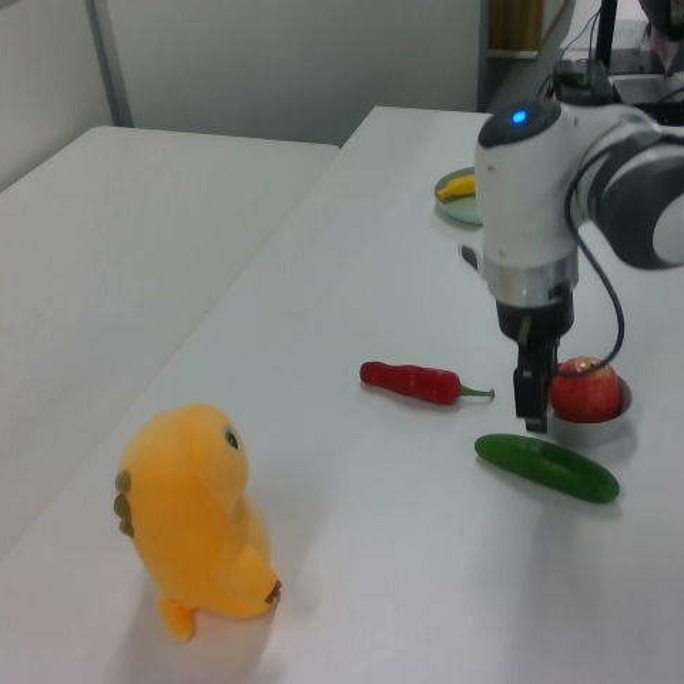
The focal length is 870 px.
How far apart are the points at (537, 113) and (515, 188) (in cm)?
6.4
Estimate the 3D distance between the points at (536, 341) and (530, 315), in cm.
2.8
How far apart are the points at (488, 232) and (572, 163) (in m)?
0.098
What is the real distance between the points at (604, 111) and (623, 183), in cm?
8.9
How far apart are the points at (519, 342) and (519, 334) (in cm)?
1.2
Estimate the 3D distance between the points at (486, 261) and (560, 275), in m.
0.069
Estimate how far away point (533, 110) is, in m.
0.730
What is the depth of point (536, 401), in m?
0.857
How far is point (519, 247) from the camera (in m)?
0.777
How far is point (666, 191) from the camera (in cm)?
67.3
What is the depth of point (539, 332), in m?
0.843
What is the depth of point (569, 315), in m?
0.846
